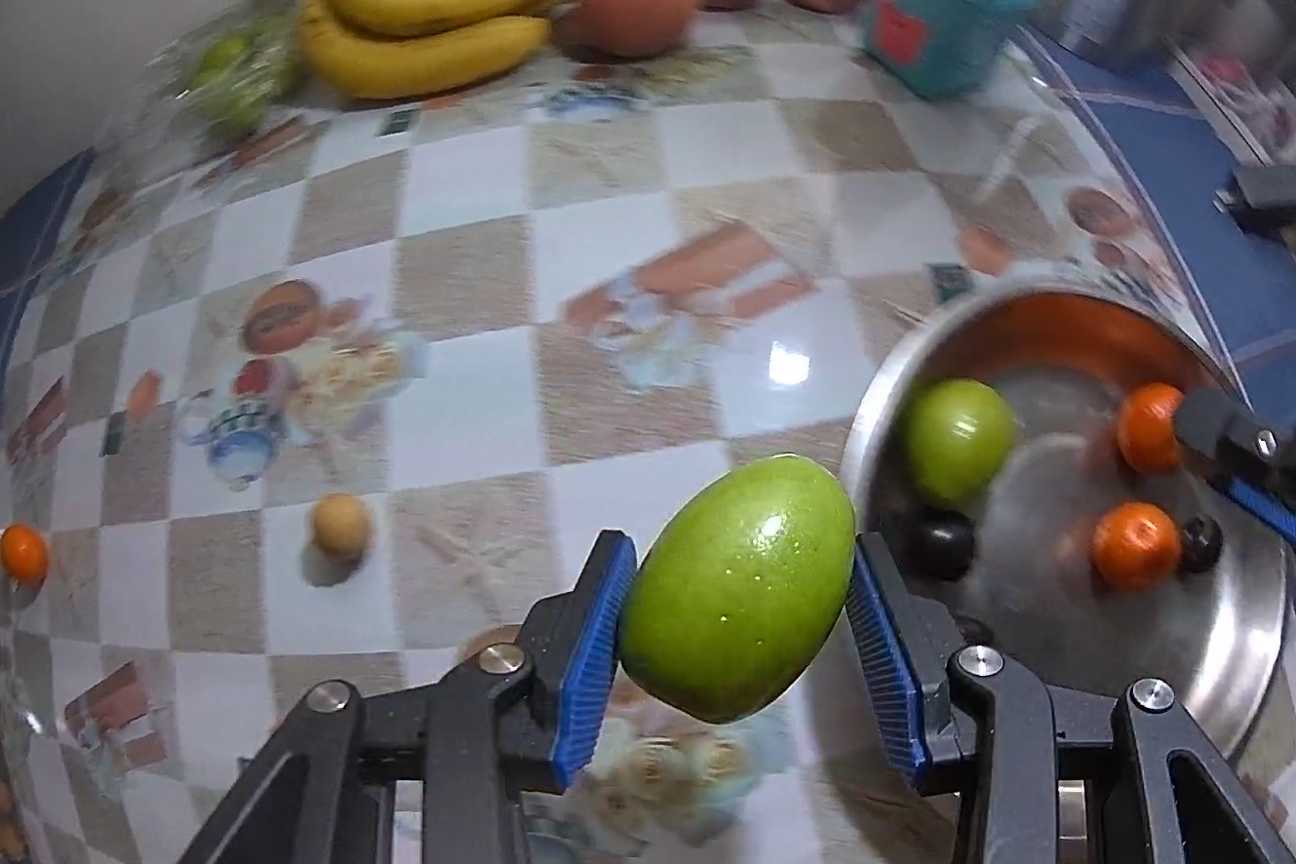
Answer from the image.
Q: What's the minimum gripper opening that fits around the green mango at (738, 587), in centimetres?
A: 3.5 centimetres
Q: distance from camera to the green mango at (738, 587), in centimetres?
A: 9.2 centimetres
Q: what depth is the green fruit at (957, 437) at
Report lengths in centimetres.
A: 19.3 centimetres
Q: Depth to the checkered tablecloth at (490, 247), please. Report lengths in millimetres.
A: 250 millimetres
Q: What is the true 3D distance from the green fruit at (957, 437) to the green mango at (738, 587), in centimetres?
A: 12.7 centimetres
